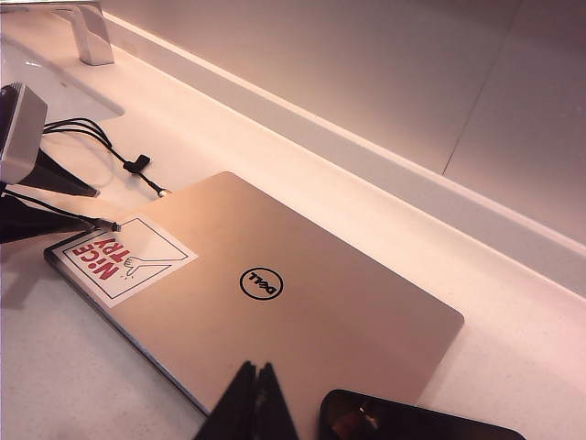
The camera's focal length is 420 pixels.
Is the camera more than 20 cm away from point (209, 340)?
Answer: Yes
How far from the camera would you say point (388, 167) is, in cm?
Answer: 57.1 cm
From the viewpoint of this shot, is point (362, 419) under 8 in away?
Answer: No
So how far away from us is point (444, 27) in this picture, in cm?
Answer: 46.6 cm
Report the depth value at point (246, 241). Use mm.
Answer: 422 mm
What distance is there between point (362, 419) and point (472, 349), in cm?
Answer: 15.7 cm
